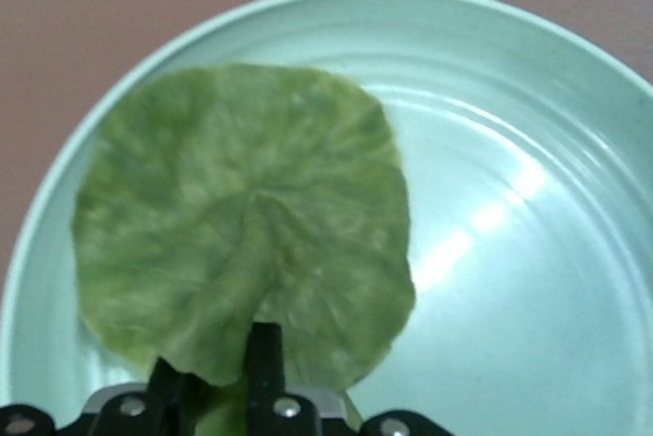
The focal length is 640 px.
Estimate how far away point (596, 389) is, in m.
0.169
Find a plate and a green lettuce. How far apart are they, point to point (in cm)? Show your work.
Plate: at (592, 336), depth ~ 17.4 cm
Green lettuce: at (242, 201), depth ~ 17.7 cm
Gap across the image ~ 10.3 cm
Depth gap = 17.7 - 17.4 = 0.3 cm
Straight-line distance = sqrt(gap across the image**2 + depth gap**2) = sqrt(10.3**2 + 0.3**2) = 10.3 cm
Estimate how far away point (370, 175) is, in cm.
18.3
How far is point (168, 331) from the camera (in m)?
0.157
